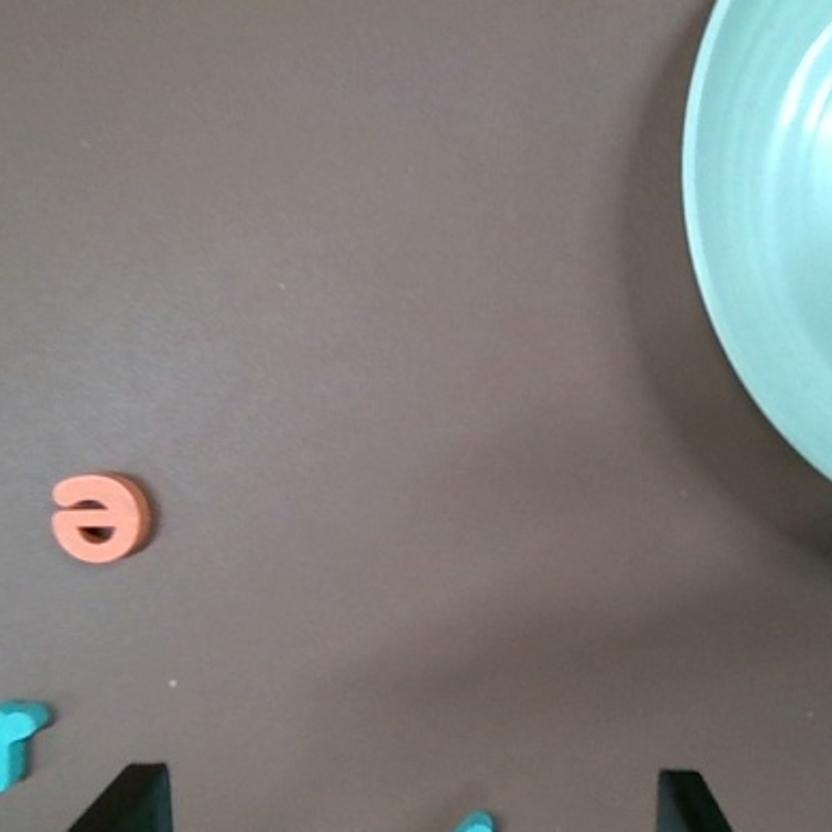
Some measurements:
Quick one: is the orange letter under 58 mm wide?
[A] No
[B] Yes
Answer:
B
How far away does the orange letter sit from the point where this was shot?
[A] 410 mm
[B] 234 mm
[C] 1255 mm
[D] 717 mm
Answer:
B
